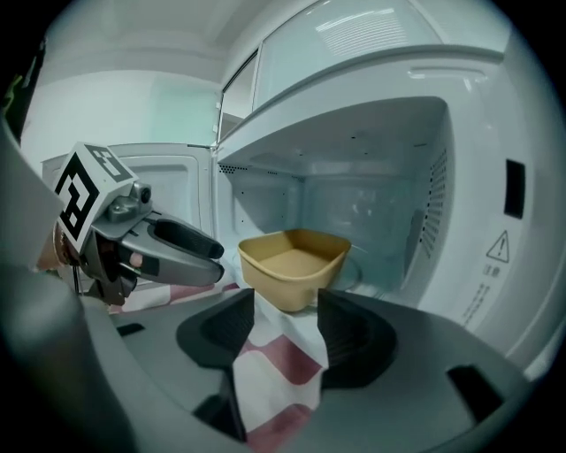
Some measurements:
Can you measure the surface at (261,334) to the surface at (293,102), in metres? 0.245 m
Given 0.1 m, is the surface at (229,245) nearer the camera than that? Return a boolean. false
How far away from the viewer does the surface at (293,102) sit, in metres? 0.082 m
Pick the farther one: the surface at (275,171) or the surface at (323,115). the surface at (275,171)
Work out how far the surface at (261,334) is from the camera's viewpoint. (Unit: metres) 0.140 m
